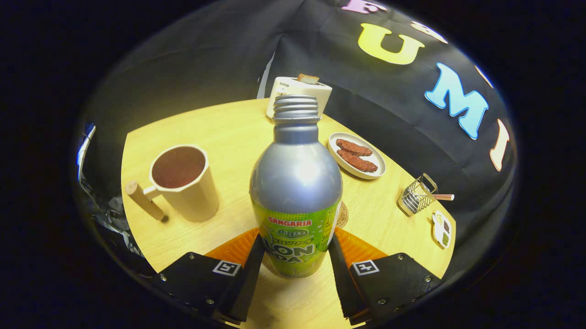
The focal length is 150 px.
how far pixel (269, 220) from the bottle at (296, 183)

3.4 centimetres.

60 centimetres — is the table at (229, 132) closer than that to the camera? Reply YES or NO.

YES.

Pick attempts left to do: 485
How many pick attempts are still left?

There are 485 pick attempts left to do.

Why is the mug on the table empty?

It isn't empty; the mug has a dark reddish-brown liquid in it.

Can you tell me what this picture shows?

A gripper is at a silver and green metal bottle over a light wooden table that also holds a mug of dark liquid, a plate of food, a small wire basket and a white toaster, with colourful letters on a dark backdrop behind.

